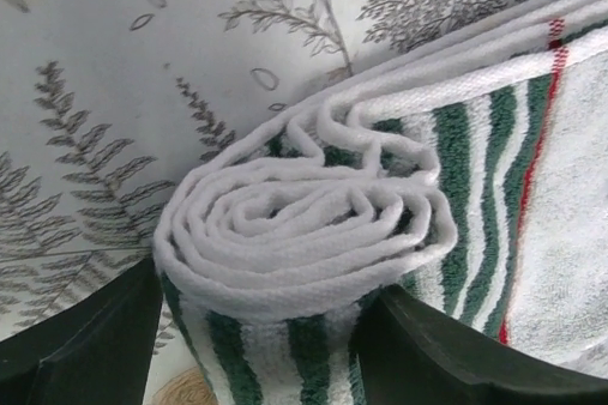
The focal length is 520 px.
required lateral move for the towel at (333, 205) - right
